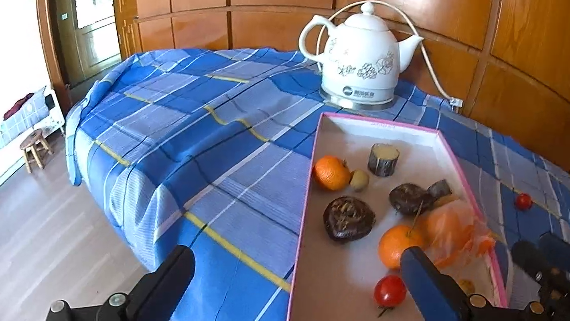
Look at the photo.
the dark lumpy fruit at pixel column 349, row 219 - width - 0.047m
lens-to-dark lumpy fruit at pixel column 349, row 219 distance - 0.210m
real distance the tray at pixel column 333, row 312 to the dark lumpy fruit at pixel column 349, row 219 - 0.081m
